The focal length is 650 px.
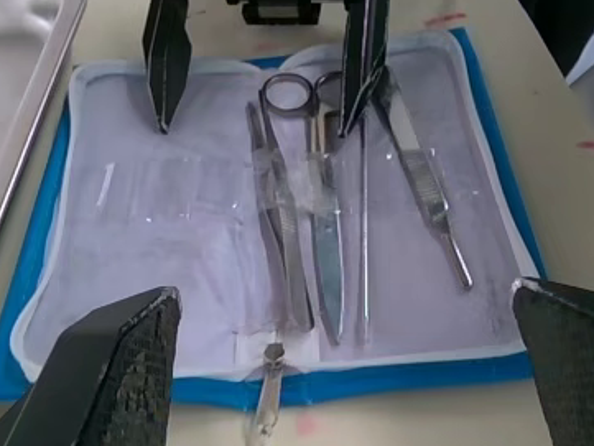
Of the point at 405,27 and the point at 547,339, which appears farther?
the point at 405,27

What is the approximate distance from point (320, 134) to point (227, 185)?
0.140 ft

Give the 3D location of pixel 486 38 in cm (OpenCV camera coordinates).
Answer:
(8.5, -8.3, 29.3)

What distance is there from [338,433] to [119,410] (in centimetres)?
12.9

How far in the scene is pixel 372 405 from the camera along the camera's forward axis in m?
0.19

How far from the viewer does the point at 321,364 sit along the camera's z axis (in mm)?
196

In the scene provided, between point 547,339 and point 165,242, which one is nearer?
point 547,339

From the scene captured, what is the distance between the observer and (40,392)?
65 millimetres

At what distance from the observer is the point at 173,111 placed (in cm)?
26.5

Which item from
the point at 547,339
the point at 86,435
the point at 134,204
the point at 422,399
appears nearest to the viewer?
the point at 86,435

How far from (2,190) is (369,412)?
151 millimetres

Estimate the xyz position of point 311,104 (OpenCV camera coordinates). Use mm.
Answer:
(6, -49, 268)

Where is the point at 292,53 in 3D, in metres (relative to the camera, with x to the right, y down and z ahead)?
(-0.002, -0.077, 0.297)

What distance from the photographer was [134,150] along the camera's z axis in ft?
0.86

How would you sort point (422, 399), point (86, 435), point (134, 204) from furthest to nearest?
point (134, 204)
point (422, 399)
point (86, 435)

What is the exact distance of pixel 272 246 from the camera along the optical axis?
23.1 cm

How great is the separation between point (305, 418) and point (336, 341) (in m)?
0.03

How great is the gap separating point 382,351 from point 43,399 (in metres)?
0.15

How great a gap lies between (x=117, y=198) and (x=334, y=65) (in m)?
0.11

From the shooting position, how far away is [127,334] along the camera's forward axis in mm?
75

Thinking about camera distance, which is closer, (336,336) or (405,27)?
(336,336)

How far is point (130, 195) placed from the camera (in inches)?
9.87

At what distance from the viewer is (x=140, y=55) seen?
0.30m
